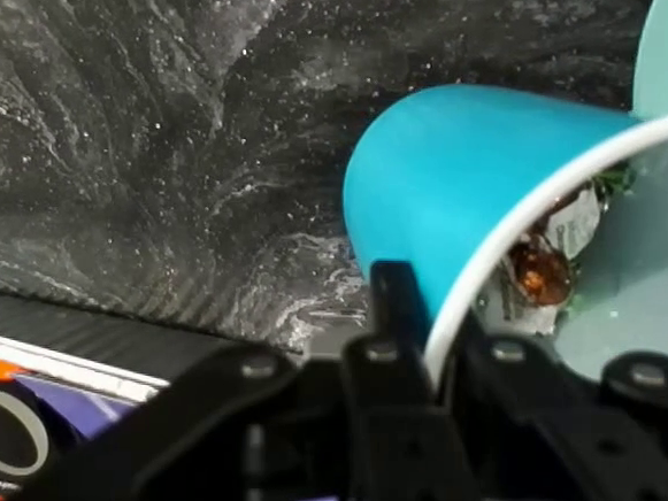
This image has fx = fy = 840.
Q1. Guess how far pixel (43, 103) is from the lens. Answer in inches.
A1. Approximately 17.0in.

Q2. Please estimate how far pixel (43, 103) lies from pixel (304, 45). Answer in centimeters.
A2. Approximately 16.7cm.

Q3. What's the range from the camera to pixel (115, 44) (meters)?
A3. Approximately 0.389m.

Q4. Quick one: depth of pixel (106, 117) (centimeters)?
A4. Approximately 41.6cm.

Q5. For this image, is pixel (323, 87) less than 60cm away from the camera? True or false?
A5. True.

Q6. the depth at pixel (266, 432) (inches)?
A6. Approximately 4.5in.

